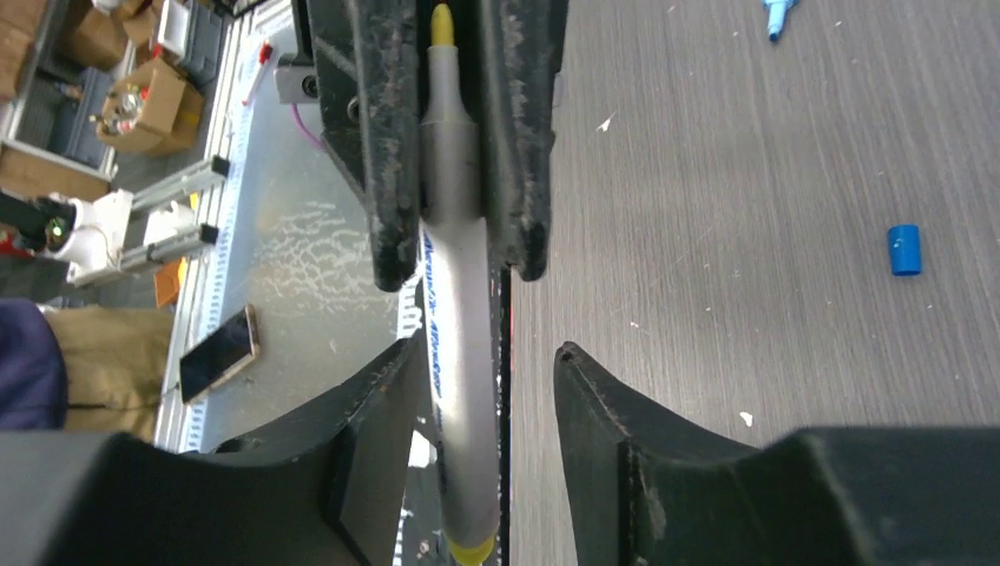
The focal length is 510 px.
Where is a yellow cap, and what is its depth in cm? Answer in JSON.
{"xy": [442, 26], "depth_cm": 9.2}
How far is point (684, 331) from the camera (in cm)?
39.3
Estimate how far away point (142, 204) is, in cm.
90.4
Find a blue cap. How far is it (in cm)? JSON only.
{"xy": [905, 235], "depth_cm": 32.2}
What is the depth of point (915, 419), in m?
0.309
